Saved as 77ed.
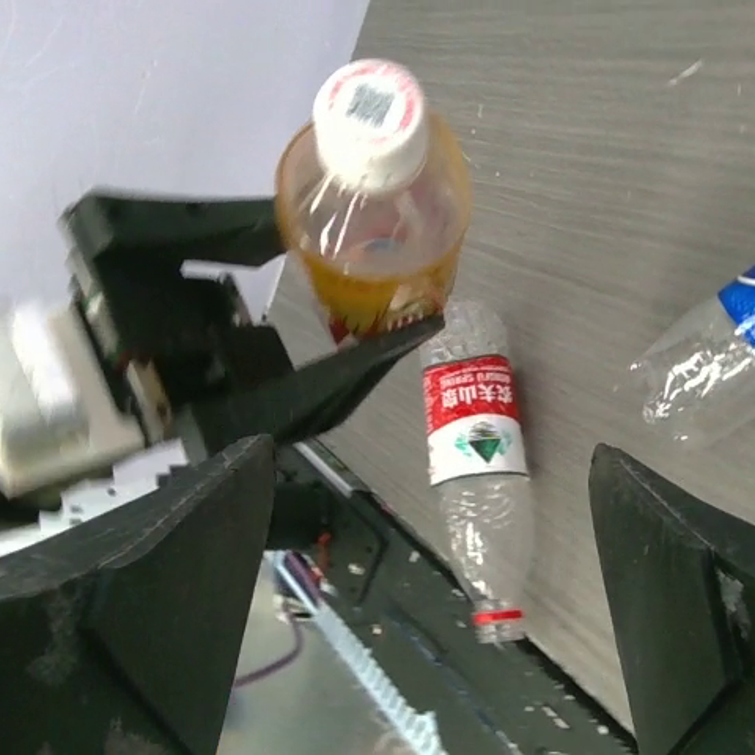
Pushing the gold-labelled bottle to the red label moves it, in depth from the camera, farther
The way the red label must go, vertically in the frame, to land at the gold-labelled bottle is up.
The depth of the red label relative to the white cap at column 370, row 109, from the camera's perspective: farther.
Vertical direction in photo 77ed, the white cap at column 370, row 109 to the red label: down.
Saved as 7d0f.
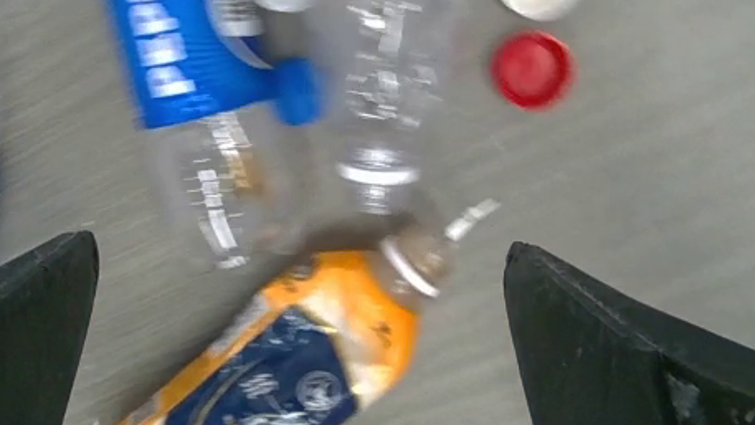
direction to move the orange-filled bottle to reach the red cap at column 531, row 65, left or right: right
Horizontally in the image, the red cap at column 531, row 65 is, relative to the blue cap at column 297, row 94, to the right.
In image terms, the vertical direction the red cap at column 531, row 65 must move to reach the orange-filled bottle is down.
